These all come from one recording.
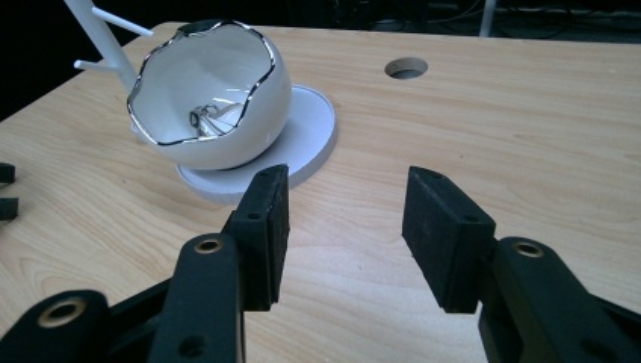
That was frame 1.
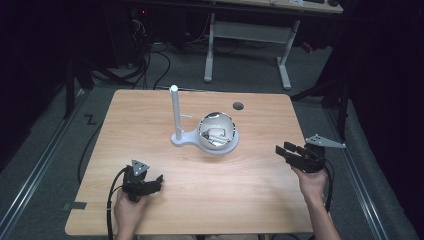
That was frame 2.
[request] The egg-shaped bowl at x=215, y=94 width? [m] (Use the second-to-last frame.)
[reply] I'd say 0.140 m.
